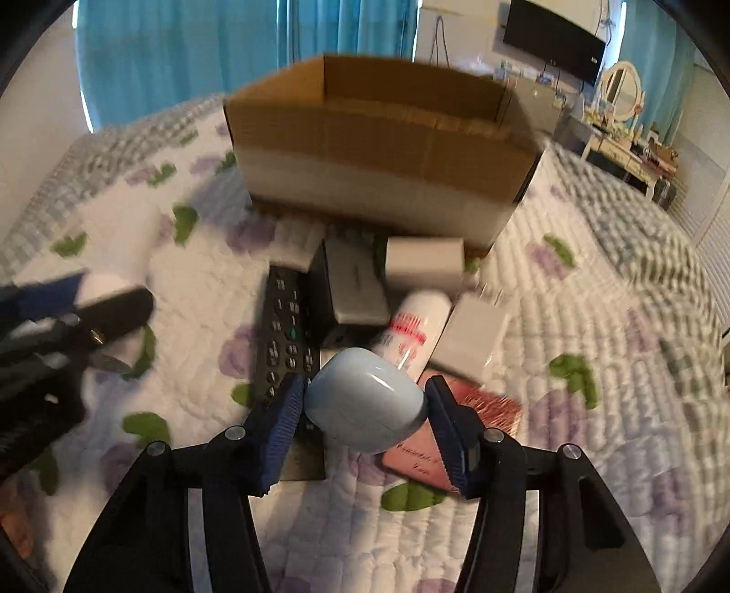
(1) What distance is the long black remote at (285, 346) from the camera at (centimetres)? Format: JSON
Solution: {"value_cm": 17}
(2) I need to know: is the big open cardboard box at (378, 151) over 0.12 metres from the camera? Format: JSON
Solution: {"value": true}
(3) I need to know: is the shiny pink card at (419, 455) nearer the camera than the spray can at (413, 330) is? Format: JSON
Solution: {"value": true}
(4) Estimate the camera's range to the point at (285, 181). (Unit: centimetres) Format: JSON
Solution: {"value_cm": 19}
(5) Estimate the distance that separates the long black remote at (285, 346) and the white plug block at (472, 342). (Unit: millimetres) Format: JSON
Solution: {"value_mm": 118}
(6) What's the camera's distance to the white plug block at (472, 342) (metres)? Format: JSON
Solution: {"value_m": 0.17}
